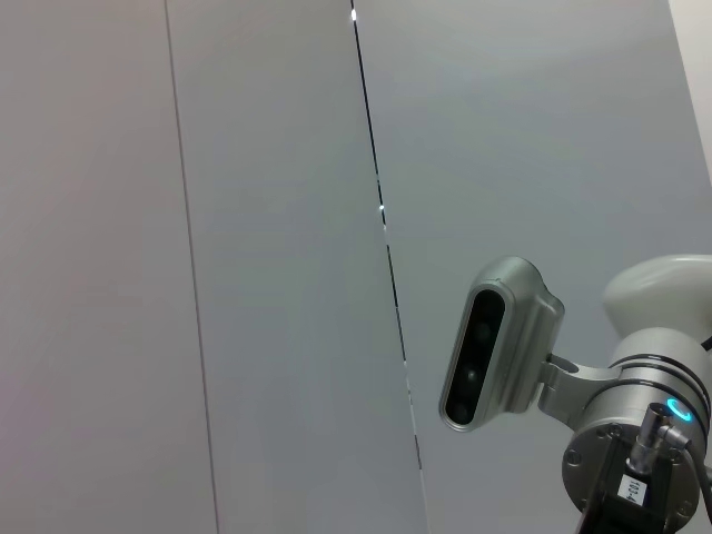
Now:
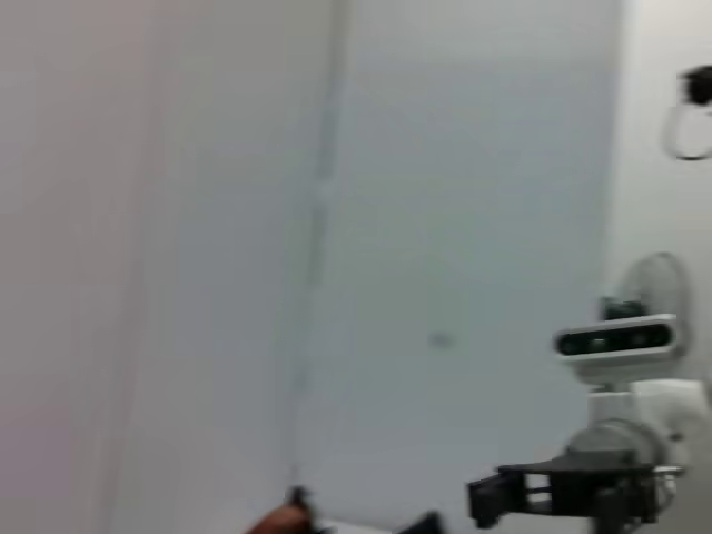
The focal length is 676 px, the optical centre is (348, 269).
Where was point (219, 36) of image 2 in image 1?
[217, 110]
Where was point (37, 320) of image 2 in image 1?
[66, 451]
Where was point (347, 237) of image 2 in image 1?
[402, 297]
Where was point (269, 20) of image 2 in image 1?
[268, 87]
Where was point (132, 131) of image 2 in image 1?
[140, 223]
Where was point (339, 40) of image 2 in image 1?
[348, 98]
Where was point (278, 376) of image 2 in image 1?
[361, 465]
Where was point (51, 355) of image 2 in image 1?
[90, 488]
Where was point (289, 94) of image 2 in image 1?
[306, 158]
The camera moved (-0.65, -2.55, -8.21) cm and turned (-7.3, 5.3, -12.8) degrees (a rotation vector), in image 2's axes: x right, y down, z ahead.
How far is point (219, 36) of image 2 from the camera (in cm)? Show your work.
In image 1: (217, 110)
Lens distortion: small
Without the rotation = (217, 110) rotated by (7.3, -5.3, 12.8) degrees = (195, -22)
Disparity in y = -22 − 36 = -58 px
Pixels from centre = -22 − 269 = -291 px
Depth = (focal length × move down − pixels from centre × move ahead) / disparity = (676 × (-2.55) − (-291) × (-8.21)) / (-58) = (-1723.8 − 2389.11) / (-58) = -4112.91 / (-58) = 70.9 cm
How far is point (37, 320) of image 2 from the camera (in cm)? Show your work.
In image 1: (66, 451)
Lens distortion: small
Without the rotation = (66, 451) rotated by (7.3, -5.3, 12.8) degrees = (-29, 293)
Disparity in x = -29 − 37 = -66 px
Pixels from centre = -29 − 348 = -377 px
Depth = (focal length × move right − pixels from centre × move ahead) / disparity = (676 × (-0.65) − (-377) × (-8.21)) / (-66) = (-439.4 − 3095.17) / (-66) = -3534.57 / (-66) = 53.6 cm
